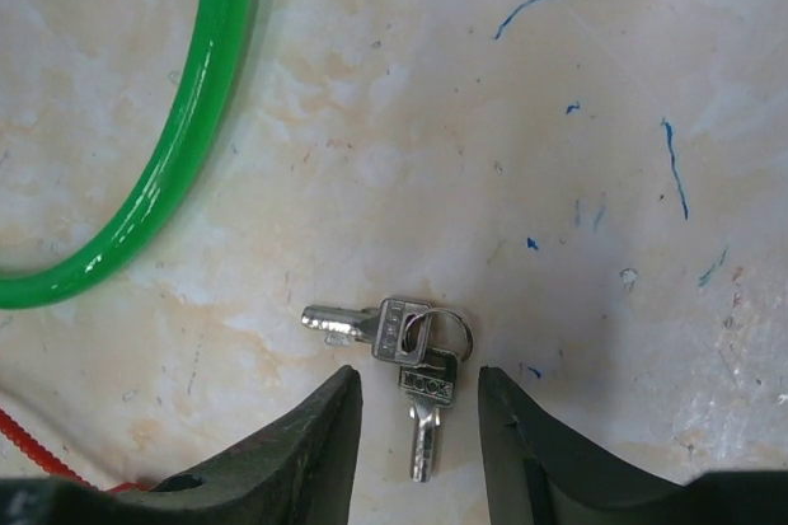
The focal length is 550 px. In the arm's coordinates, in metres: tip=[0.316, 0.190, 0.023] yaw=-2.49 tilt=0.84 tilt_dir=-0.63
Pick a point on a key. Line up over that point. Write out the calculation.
Key: pixel (426, 380)
Going straight down, the gripper lands at: (426, 375)
Error right in the picture ≈ 0.000 m
Error up in the picture ≈ -0.002 m
Picture right, in the arm's axes = (cos(yaw), sin(yaw)) = (cos(-2.49), sin(-2.49)) = (-0.795, -0.606)
Picture up, in the arm's axes = (-sin(yaw), cos(yaw)) = (0.606, -0.795)
Move = error right × picture right + error up × picture up = 0.000 × (-0.795, -0.606) + (-0.002) × (0.606, -0.795) = (-0.001, 0.002) m
New position = tip + move = (0.316, 0.190) + (-0.001, 0.002) = (0.315, 0.192) m
Distance to move = √((-0.001)² + 0.002²) = 0.002 m
Lined up to begin with (within 0.02 m)? 0.002 < 0.02, so yes
